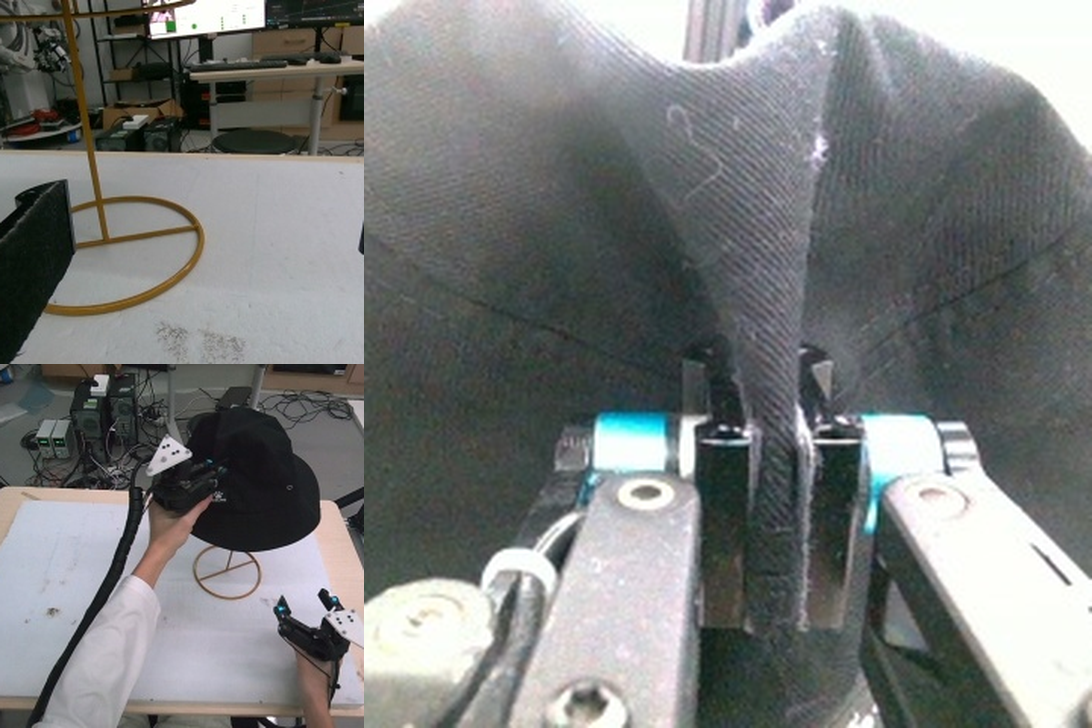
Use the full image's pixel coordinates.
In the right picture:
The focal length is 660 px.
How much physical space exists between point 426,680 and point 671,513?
0.028 metres

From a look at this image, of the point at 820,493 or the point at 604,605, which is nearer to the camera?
the point at 604,605

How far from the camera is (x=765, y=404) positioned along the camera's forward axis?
0.291ft

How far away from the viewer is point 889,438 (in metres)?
0.089

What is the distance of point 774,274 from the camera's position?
0.286 ft

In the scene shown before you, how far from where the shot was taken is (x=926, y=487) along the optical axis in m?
0.077

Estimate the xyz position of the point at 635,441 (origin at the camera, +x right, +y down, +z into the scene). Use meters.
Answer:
(-0.012, 0.010, 0.087)

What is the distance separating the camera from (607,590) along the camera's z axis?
0.059m

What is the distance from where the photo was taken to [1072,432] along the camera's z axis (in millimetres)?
138

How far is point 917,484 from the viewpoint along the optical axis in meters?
0.078

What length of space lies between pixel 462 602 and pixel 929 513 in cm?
4.8

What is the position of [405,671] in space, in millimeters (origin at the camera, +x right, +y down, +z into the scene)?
(-26, 25, 51)

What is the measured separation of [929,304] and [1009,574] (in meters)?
0.077

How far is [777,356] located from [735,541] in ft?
0.081

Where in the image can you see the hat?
(498, 304)

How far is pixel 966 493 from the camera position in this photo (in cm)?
7.6
